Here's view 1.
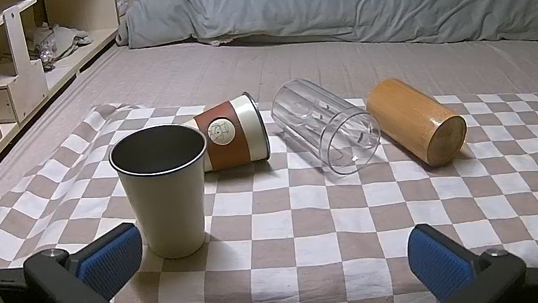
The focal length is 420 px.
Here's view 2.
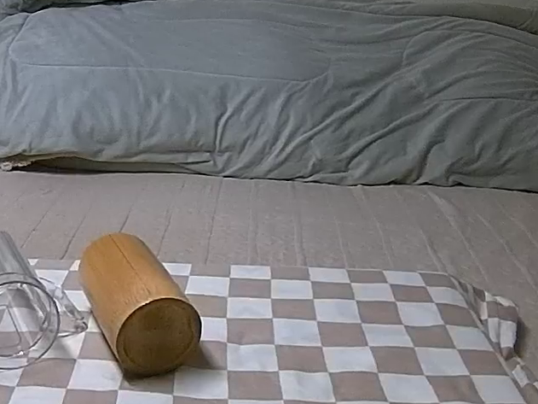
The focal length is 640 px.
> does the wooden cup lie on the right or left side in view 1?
right
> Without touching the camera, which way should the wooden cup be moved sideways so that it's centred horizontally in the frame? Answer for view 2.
right
